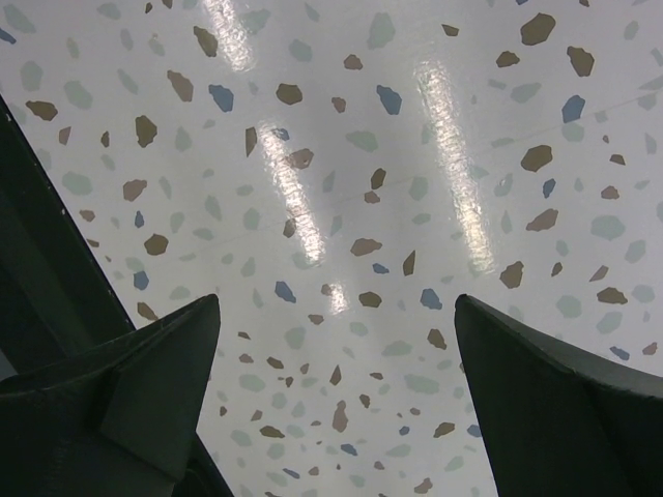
<question>Tell me the distance from the viewpoint to the surface at (x=228, y=342). Give it in centimetres.</question>
<answer>31.0 centimeters</answer>
<question>camera to the surface at (x=102, y=147) distance pls
Give it in centimetres.</question>
<answer>26.7 centimeters</answer>
<question>The surface at (x=207, y=460) further away than the surface at (x=166, y=127)? True or false?</question>
<answer>true</answer>
<question>I'm trying to tell which is farther from the camera, the surface at (x=270, y=472) or the surface at (x=47, y=74).</question>
<answer>the surface at (x=270, y=472)</answer>
<question>how far the surface at (x=207, y=460) from the surface at (x=228, y=342)
Give it in centimetres.</question>
<answer>12.2 centimeters</answer>
<question>please estimate depth for the surface at (x=311, y=397)
Give it in centimetres.</question>
<answer>32.1 centimeters</answer>
